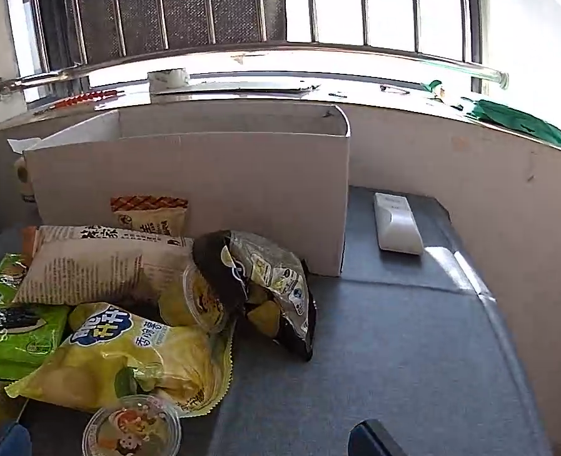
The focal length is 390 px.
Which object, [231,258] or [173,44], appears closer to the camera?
[231,258]

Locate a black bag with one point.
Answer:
[256, 289]

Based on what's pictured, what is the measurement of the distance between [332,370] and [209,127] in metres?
0.35

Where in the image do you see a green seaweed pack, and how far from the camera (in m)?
(12, 333), 0.198 m

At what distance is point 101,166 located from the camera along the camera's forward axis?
0.989ft

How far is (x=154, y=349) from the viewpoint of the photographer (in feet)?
0.60

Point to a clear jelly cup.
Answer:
[131,439]

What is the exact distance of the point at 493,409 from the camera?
7.95 inches

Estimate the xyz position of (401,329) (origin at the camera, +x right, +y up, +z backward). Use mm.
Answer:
(92, -69, -270)

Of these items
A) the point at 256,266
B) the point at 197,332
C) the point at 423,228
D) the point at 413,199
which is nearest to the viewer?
the point at 197,332

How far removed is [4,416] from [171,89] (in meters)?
0.71

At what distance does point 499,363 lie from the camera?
239 millimetres

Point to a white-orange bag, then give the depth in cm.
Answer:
(99, 270), 23.5 cm

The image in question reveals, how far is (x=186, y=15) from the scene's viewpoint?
2.908ft

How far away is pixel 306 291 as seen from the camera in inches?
10.27

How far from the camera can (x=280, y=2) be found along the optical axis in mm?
869

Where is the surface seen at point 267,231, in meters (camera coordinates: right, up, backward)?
(-0.011, -0.003, -0.321)

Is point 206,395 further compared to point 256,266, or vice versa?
point 256,266

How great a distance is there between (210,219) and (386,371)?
0.18 metres

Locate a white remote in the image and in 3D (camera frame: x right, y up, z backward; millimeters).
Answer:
(396, 223), at (117, 8, -376)

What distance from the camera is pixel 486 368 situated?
9.27 inches

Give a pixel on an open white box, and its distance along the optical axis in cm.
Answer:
(193, 176), 30.4 cm

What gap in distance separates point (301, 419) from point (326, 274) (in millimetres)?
152
